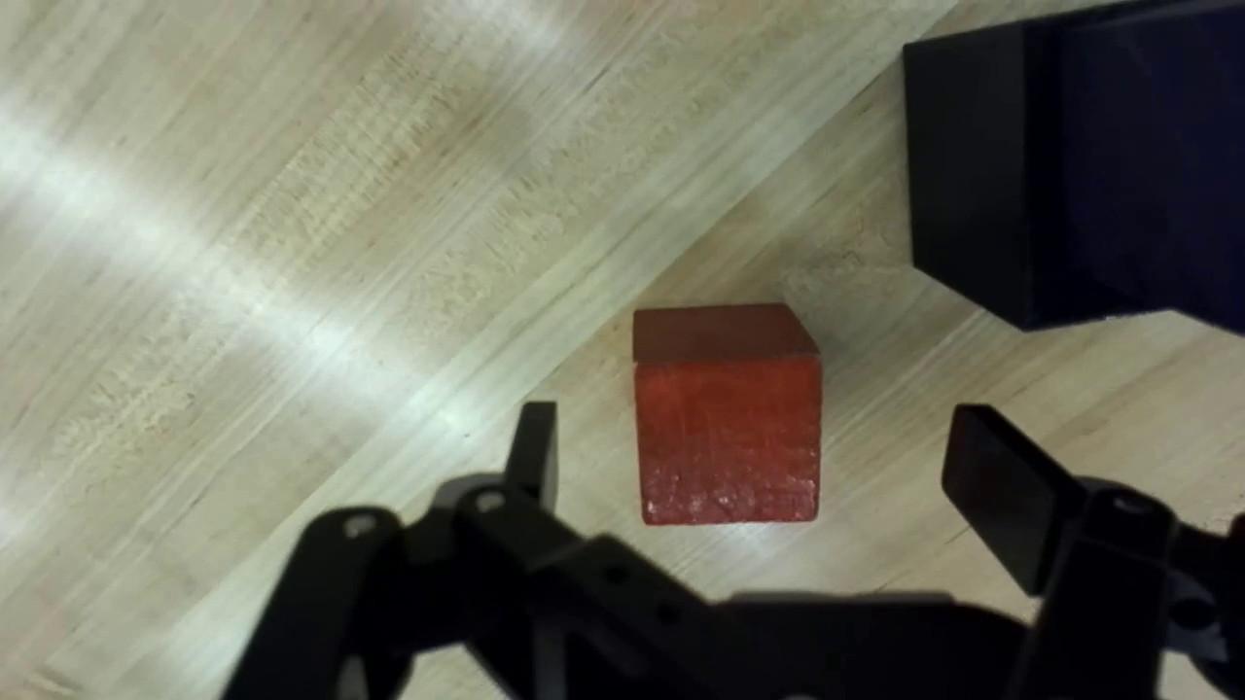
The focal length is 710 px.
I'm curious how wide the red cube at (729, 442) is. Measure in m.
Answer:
0.049
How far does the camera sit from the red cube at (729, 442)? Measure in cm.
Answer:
19.2
